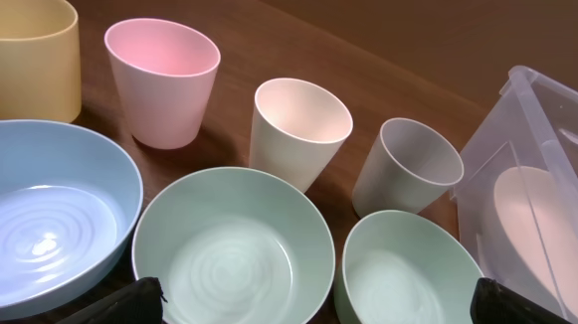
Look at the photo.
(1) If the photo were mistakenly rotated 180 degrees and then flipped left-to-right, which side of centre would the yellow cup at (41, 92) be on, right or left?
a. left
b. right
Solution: a
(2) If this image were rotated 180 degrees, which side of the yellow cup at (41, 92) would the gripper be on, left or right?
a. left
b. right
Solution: a
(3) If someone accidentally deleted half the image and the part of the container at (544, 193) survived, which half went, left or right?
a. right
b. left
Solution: b
